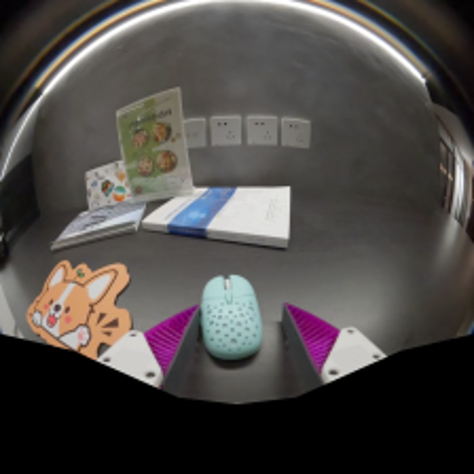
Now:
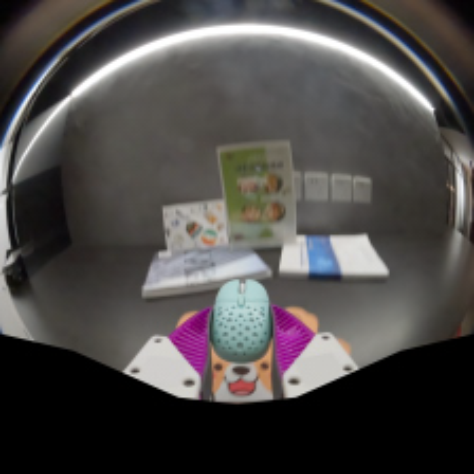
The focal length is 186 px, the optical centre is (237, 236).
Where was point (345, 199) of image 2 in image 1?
[269, 143]
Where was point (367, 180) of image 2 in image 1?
[303, 121]
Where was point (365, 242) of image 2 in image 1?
[284, 195]
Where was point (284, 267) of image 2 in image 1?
[148, 220]
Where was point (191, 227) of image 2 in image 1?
[105, 186]
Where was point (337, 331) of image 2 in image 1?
[139, 301]
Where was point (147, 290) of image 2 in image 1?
[53, 243]
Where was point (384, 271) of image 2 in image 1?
[282, 233]
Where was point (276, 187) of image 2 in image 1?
[165, 135]
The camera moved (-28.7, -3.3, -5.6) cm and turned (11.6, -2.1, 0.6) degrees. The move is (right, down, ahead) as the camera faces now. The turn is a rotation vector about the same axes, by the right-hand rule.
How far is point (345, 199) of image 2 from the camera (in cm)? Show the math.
In image 1: (269, 143)
Lens distortion: too large to triangulate
Depth by eye: about 58.4 cm
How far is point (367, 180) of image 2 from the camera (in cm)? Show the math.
In image 1: (303, 121)
Lens distortion: too large to triangulate
Depth by eye: about 55.1 cm
